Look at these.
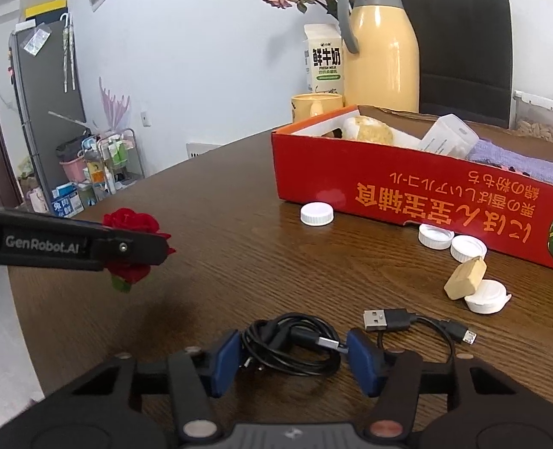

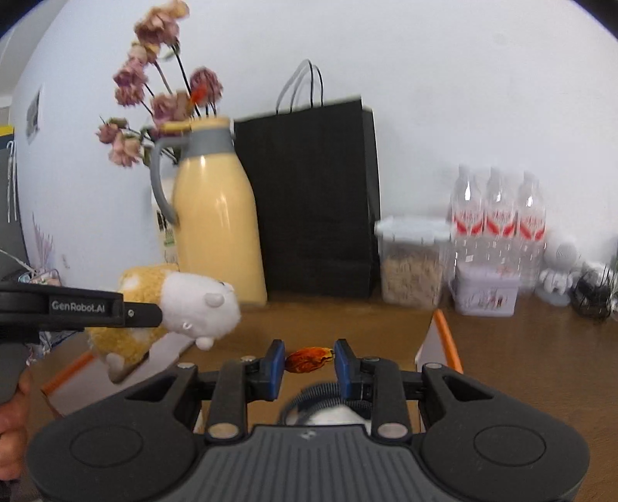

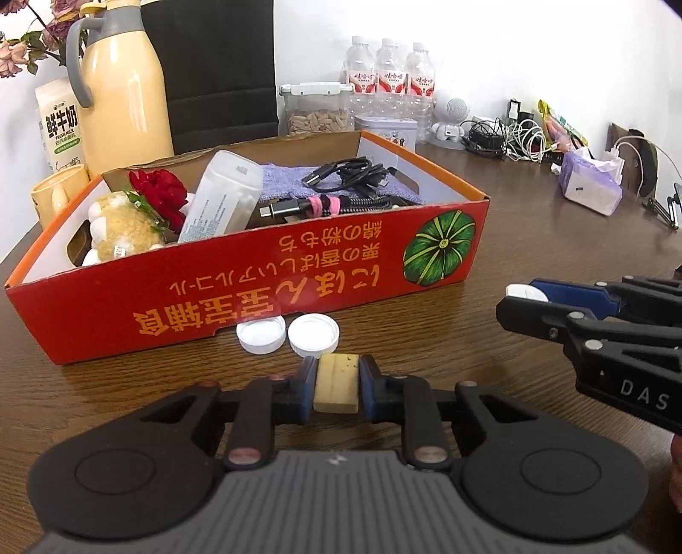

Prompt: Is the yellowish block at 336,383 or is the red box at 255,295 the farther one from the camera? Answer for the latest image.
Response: the red box

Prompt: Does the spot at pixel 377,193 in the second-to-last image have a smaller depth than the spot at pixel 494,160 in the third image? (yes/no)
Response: yes

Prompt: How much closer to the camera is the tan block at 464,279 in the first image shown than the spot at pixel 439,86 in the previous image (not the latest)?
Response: 0.229 meters

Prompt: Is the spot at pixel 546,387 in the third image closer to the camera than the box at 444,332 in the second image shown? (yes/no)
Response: yes

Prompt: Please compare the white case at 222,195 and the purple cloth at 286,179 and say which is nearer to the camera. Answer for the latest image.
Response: the white case

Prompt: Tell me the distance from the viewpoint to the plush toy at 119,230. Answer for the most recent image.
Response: 0.177 meters

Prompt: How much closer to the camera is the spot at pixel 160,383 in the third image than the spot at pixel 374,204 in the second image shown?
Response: 0.291 meters

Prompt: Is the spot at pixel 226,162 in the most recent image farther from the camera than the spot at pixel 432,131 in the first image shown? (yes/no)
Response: no

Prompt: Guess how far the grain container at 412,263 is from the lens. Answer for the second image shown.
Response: 0.407 meters

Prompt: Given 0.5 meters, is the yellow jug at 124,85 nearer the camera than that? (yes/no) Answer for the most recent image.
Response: yes

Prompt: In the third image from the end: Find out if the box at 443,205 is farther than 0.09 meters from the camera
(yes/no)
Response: yes

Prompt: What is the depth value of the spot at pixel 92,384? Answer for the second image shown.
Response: 0.208 meters

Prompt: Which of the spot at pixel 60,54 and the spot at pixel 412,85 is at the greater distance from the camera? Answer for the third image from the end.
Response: the spot at pixel 60,54

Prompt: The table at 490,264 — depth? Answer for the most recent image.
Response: 0.260 meters

